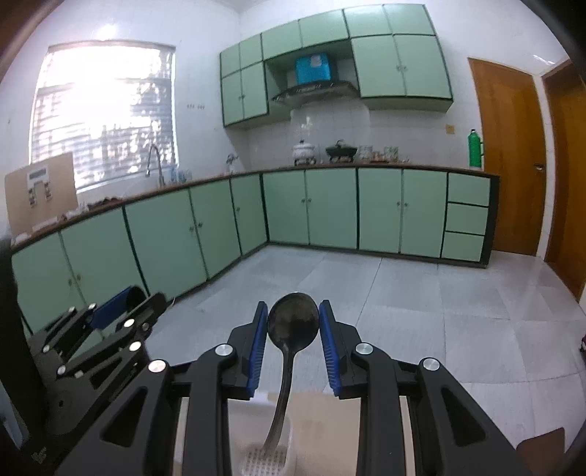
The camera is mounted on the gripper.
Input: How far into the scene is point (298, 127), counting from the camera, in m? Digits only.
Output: 2.270
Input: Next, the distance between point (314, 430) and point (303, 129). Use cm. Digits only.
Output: 256.9
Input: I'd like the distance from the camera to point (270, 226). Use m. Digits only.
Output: 2.276
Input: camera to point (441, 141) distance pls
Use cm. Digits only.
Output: 162.4
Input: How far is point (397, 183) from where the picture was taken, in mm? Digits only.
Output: 1532
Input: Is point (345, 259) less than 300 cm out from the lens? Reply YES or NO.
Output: YES
